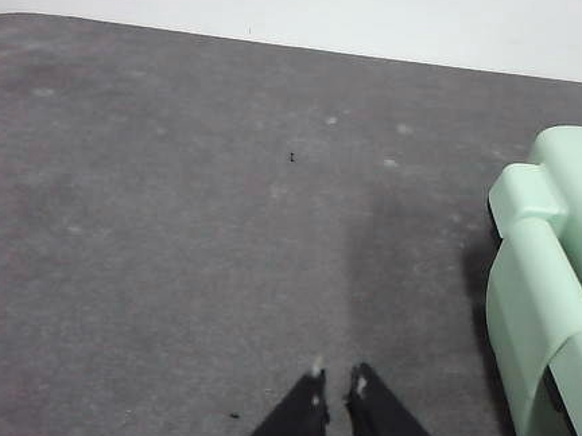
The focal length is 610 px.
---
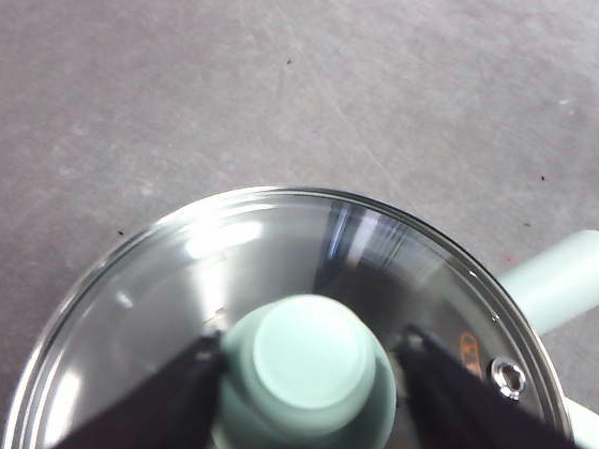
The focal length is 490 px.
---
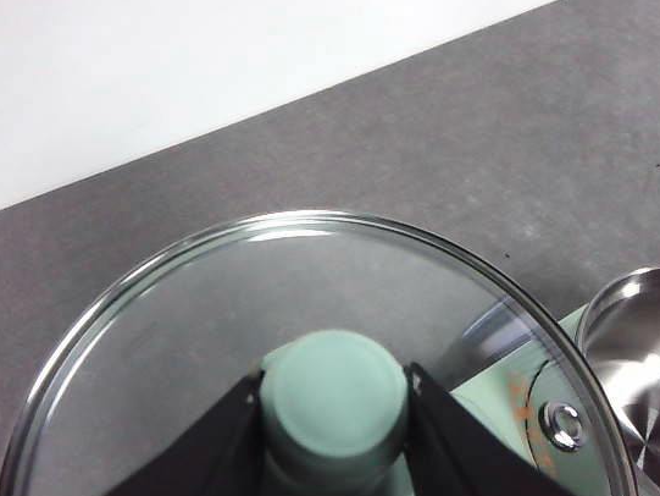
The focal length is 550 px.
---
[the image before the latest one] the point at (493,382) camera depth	15 centimeters
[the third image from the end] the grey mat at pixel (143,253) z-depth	35 centimeters
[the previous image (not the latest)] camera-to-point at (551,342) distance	31 centimeters
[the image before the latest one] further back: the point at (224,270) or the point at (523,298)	the point at (523,298)
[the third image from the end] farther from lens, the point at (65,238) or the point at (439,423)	the point at (65,238)
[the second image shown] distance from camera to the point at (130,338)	16 centimeters
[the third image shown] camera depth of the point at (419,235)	18 centimeters
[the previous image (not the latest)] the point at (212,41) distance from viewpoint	46 centimeters
